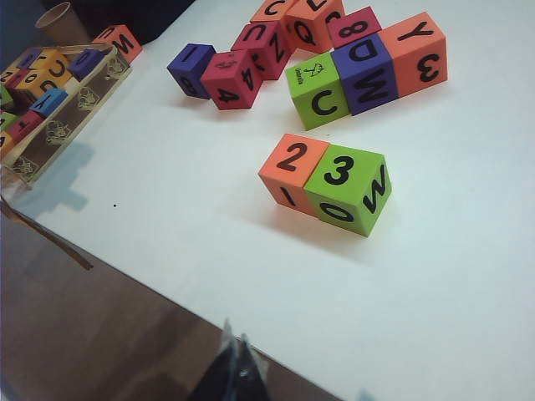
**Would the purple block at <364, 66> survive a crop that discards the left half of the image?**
yes

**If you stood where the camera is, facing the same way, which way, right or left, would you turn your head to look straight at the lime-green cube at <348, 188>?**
right

